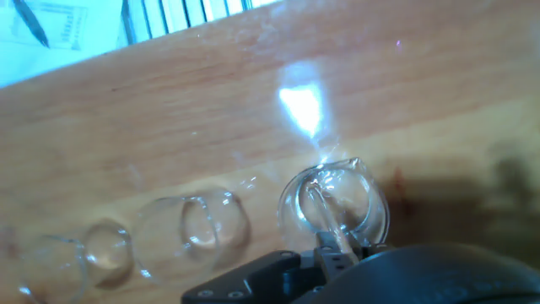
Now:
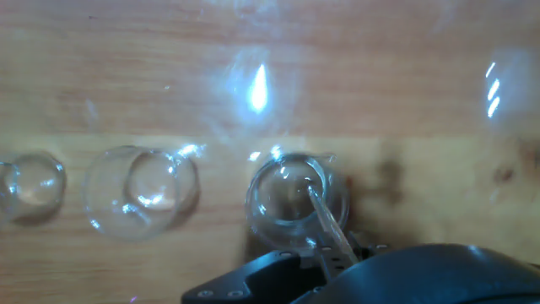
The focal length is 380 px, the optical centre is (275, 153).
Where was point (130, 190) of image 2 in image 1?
[187, 236]
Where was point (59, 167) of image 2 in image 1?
[121, 231]
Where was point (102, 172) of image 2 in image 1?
[159, 226]
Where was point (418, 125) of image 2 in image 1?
[454, 100]
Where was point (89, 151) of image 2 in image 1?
[143, 209]
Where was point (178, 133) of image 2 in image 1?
[215, 173]
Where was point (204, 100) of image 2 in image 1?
[230, 135]
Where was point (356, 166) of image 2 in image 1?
[398, 161]
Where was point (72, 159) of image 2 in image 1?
[131, 220]
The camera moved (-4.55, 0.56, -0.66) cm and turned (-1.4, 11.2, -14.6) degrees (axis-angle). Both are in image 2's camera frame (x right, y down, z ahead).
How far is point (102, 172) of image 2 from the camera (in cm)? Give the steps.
In image 1: (159, 226)
Lens distortion: small
Without the rotation = (159, 226) rotated by (1.4, -11.2, 14.6) degrees = (57, 178)
Parallax in x = 57 - 102 = -45 px
Pixels from centre = 57 - 275 = -218 px
Depth = (focal length × move right - pixels from centre × move ahead) / parallax = (380 × (-4.55) - (-218) × (-0.66)) / (-45) = (-1729 - 143.88) / (-45) = -1872.88 / (-45) = 41.6 cm
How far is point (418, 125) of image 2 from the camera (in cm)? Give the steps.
In image 1: (454, 100)
Lens distortion: small
Without the rotation = (454, 100) rotated by (1.4, -11.2, 14.6) degrees = (379, 129)
Parallax in x = 379 - 418 = -39 px
Pixels from centre = 379 - 275 = 104 px
Depth = (focal length × move right - pixels from centre × move ahead) / parallax = (380 × (-4.55) - 104 × (-0.66)) / (-39) = (-1729 - (-68.64)) / (-39) = -1660.36 / (-39) = 42.6 cm
